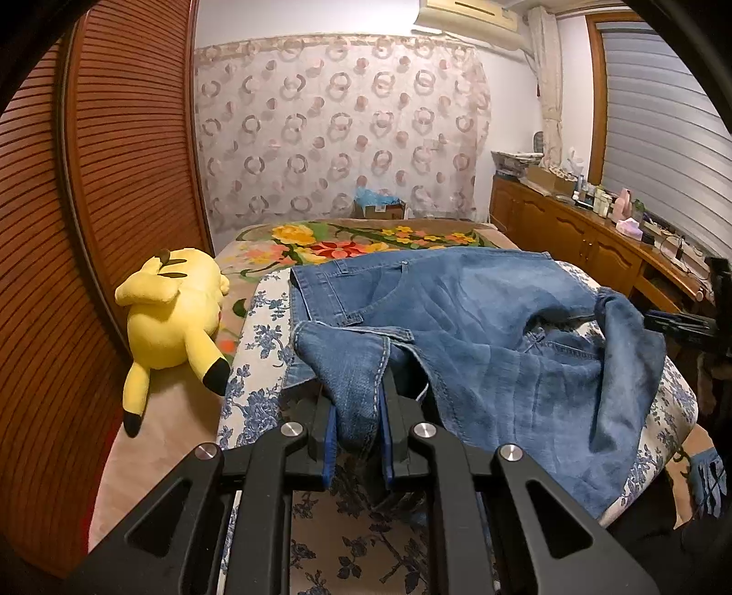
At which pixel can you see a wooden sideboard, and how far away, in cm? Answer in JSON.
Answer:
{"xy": [595, 243], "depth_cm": 106.8}

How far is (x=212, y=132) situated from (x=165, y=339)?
5.782 ft

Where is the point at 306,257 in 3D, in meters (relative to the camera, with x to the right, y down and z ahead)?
(-0.189, -0.183, 1.015)

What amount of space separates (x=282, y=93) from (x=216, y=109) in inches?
18.52

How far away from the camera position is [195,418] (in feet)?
1.402

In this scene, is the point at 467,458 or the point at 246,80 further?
the point at 246,80

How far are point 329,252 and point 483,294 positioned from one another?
77.8 centimetres

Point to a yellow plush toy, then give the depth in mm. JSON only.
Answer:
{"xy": [174, 316], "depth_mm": 445}

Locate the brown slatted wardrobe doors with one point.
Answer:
(115,183)

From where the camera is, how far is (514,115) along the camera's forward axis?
5.260 ft

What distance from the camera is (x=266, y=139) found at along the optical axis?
158.6cm

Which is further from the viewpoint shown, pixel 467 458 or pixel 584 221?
pixel 584 221

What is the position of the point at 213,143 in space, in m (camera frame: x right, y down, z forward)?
(-1.000, -1.134, 1.522)

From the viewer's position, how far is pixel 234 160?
64.28 inches

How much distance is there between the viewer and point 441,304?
329mm

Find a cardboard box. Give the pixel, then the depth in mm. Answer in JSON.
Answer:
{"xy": [380, 211], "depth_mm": 1753}

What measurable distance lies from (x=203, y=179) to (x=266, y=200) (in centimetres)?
51.8

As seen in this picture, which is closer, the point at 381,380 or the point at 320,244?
the point at 381,380

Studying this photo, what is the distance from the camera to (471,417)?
0.464 ft

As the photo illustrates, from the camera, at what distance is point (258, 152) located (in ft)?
5.345

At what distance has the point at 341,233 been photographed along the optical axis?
1225 mm
